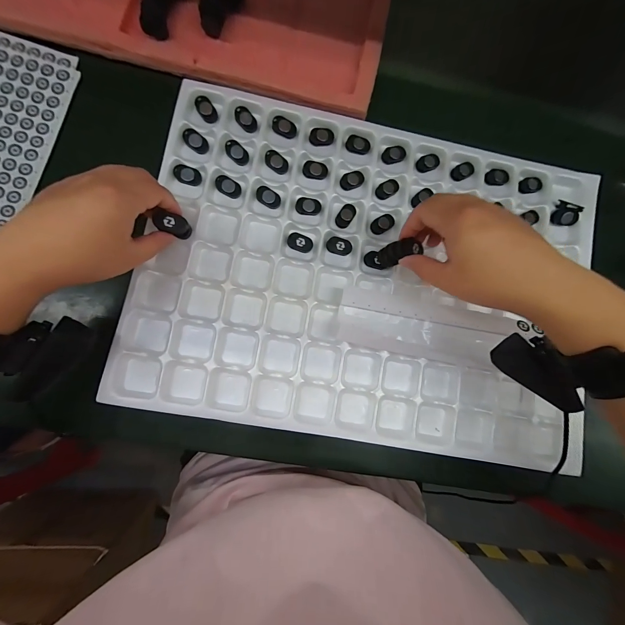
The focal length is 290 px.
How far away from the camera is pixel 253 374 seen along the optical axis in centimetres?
30.4

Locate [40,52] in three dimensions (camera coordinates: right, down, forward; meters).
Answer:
(-0.301, -0.288, 0.327)

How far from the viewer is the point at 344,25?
368 mm

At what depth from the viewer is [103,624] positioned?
15.5 cm

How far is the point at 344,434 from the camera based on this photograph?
306mm

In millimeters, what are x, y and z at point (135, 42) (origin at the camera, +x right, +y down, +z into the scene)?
(-199, -304, 332)

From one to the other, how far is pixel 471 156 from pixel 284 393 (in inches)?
13.97

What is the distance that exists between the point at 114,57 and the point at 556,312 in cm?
50.1

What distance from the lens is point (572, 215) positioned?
355 millimetres

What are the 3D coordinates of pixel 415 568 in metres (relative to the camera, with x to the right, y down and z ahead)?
(0.073, 0.183, 0.211)

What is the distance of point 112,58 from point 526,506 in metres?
1.336

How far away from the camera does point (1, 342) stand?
210 mm

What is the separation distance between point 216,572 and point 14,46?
21.59 inches

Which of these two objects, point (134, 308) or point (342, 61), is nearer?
point (134, 308)

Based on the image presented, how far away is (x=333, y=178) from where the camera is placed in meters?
0.338

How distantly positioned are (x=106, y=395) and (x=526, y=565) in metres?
1.465

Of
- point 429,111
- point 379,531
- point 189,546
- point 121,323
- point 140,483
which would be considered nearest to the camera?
point 189,546

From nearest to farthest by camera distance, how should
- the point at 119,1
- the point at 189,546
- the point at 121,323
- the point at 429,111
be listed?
the point at 189,546
the point at 121,323
the point at 119,1
the point at 429,111

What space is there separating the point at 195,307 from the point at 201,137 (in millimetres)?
189

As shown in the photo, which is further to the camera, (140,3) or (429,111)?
(429,111)

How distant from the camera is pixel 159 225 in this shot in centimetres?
27.5

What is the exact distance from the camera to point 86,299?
0.315 meters

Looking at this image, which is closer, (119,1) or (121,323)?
(121,323)
